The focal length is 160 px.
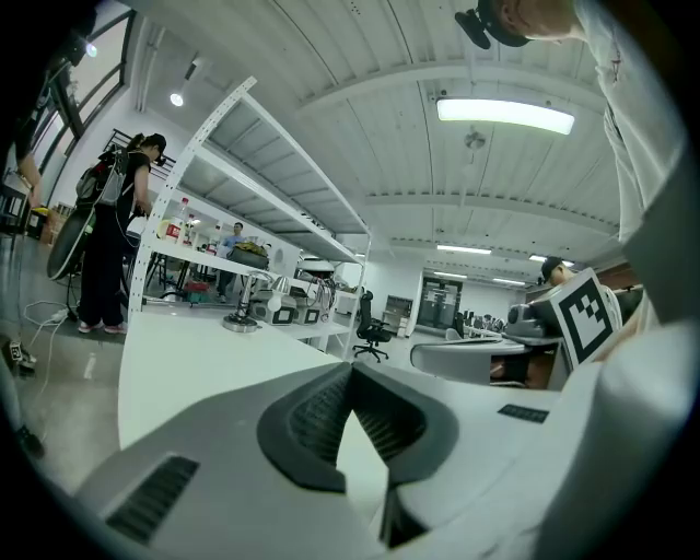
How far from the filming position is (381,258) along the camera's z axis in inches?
206.51

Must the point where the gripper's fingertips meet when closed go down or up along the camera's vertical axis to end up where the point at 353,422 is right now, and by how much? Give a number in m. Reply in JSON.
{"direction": "down", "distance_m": 0.267}

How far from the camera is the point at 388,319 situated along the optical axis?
16.472 feet

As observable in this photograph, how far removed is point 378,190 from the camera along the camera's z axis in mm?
2648

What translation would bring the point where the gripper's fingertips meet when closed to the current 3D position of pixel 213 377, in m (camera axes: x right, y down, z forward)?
(-0.294, 0.160, 0.153)

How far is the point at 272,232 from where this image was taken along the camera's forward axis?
4.787ft

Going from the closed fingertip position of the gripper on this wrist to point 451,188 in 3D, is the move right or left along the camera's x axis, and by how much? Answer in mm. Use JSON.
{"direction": "right", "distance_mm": 1559}

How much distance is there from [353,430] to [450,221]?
143.96 inches

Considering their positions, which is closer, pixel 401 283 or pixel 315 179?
pixel 315 179

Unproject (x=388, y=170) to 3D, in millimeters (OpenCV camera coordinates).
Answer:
(591, -1575, 2108)

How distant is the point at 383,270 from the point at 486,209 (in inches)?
135.55

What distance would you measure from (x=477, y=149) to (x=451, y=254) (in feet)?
13.271

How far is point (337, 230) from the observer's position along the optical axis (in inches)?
87.12

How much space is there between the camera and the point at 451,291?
496.7cm

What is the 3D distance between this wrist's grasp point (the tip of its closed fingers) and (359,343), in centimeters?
338.5

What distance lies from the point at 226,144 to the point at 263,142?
32.7cm

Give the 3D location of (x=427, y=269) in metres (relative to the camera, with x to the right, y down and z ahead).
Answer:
(2.661, -0.297, 5.237)

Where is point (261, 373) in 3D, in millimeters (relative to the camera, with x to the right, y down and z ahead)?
(-215, 239, 352)

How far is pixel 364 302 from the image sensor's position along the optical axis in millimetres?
2864

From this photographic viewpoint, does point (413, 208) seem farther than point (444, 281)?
No

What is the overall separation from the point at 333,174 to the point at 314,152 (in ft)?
1.513

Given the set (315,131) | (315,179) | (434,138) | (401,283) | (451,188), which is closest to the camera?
(315,179)

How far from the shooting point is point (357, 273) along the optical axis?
5326 millimetres

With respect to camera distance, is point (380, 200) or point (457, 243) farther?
point (457, 243)

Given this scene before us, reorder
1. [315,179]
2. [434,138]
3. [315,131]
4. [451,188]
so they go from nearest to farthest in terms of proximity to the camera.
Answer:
[315,179] < [434,138] < [315,131] < [451,188]

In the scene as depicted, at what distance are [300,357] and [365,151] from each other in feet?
7.842

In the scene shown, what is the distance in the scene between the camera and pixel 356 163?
212.0cm
